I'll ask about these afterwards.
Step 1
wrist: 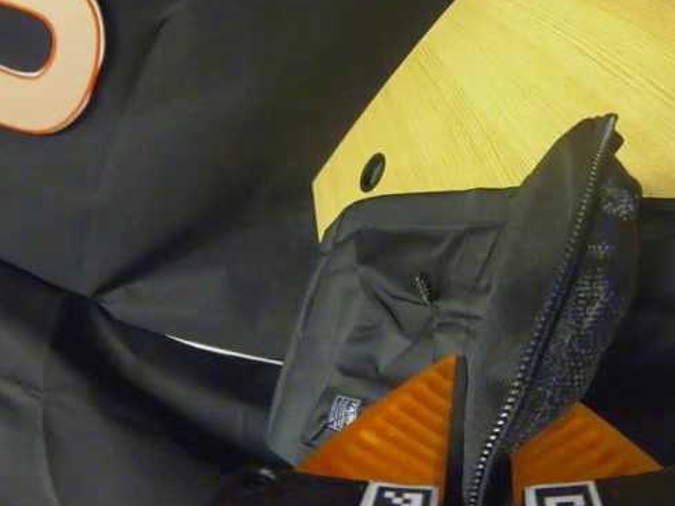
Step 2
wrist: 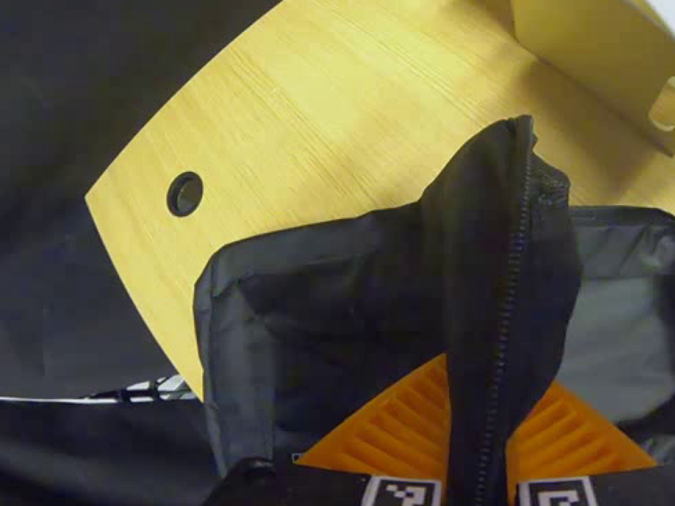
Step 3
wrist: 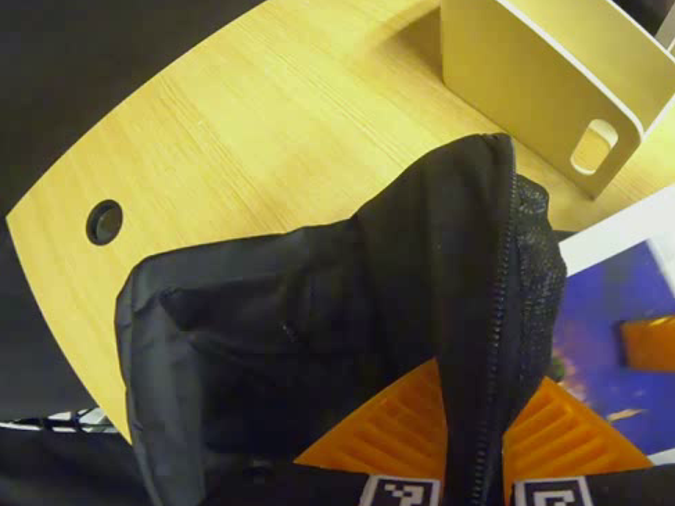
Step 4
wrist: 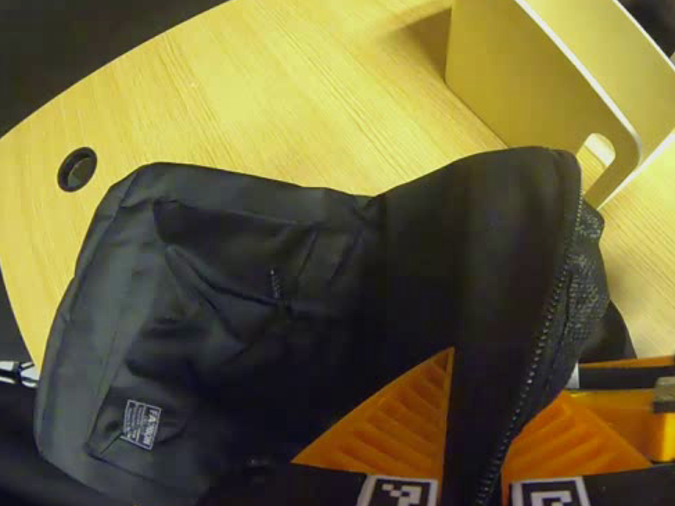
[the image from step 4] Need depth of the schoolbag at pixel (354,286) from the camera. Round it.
Looks like 30 cm.
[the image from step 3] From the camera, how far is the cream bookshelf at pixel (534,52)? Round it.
That's 27 cm.
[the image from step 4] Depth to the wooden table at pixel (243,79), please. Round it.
Its depth is about 45 cm.
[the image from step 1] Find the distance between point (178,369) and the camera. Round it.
Maybe 87 cm.
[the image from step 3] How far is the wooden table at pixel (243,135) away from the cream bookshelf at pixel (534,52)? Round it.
I'd say 32 cm.
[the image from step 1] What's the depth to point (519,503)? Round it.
It's 7 cm away.
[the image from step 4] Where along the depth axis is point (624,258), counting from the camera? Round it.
It's about 34 cm away.
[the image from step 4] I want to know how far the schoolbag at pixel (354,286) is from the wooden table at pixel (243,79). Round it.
Estimated: 31 cm.
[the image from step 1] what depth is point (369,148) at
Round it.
Somewhere near 61 cm.
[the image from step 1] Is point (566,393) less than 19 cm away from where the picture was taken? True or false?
True.
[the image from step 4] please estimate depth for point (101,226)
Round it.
I'd estimate 32 cm.
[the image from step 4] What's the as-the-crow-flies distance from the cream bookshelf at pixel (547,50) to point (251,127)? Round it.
They're about 29 cm apart.
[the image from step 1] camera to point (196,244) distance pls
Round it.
The depth is 82 cm.
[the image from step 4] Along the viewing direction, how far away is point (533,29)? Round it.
Roughly 24 cm from the viewpoint.
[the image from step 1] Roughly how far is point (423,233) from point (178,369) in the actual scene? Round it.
Close to 72 cm.
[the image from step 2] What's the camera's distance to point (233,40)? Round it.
It's 53 cm away.
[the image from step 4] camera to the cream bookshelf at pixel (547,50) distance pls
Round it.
I'd say 25 cm.
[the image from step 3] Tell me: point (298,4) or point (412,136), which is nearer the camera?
Should be point (412,136).
